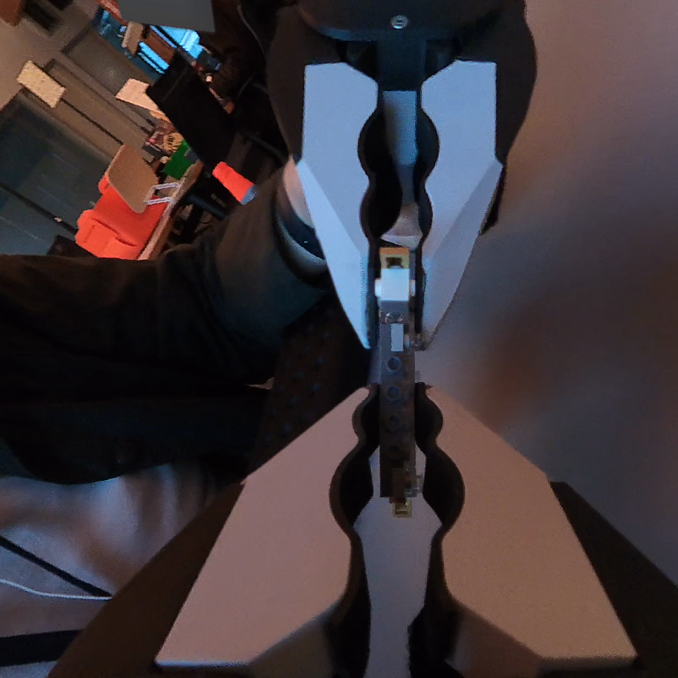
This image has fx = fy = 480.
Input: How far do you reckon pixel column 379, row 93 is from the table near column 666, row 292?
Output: approximately 0.124 m
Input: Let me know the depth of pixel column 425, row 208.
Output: approximately 0.159 m
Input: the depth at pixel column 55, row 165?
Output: approximately 5.871 m
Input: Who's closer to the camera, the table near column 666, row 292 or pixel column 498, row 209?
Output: the table near column 666, row 292
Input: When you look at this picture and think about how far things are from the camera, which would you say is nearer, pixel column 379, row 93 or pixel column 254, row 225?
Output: pixel column 379, row 93
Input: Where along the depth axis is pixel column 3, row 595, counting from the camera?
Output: approximately 0.281 m
